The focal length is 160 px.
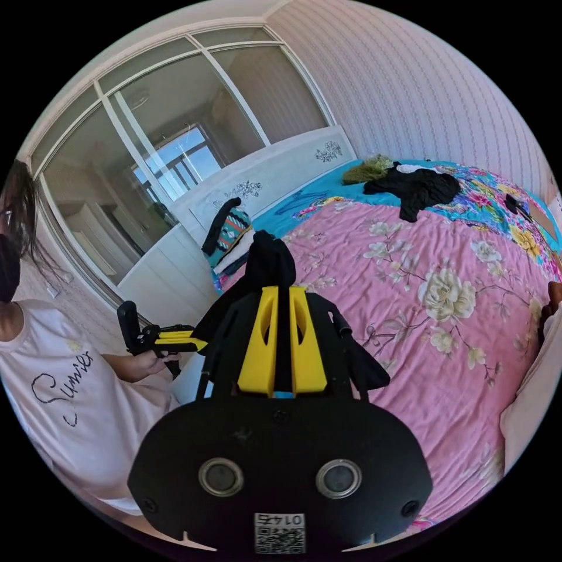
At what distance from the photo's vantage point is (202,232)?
120.4 cm

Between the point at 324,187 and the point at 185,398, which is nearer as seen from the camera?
the point at 185,398

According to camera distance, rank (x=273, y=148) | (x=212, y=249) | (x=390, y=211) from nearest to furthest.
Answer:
1. (x=390, y=211)
2. (x=212, y=249)
3. (x=273, y=148)

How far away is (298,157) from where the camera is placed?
130.5cm

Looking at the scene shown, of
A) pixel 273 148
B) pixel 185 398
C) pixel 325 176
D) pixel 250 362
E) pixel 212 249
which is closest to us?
pixel 250 362

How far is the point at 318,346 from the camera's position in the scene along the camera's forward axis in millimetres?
74

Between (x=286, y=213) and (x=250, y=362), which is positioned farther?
(x=286, y=213)

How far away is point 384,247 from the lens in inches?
21.85

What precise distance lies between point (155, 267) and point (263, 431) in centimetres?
166.3

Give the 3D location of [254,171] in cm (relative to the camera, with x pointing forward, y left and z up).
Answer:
(120.1, 23.2, 99.4)

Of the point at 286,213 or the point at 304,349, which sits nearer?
the point at 304,349

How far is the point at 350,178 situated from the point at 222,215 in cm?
106.3

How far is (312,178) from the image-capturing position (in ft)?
4.74

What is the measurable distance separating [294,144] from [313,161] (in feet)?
0.85

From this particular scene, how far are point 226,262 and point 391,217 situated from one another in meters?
0.91

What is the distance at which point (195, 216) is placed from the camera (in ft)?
3.71

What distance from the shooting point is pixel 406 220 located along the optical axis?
57.7cm

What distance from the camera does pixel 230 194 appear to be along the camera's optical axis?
119.1 cm

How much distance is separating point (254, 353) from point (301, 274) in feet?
1.97

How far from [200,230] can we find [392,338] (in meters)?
1.39

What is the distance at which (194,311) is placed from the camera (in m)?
1.55

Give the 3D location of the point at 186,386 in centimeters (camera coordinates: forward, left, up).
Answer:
(44.5, 32.5, -33.5)

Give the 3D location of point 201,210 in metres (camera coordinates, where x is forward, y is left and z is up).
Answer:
(1.135, 0.644, 0.613)
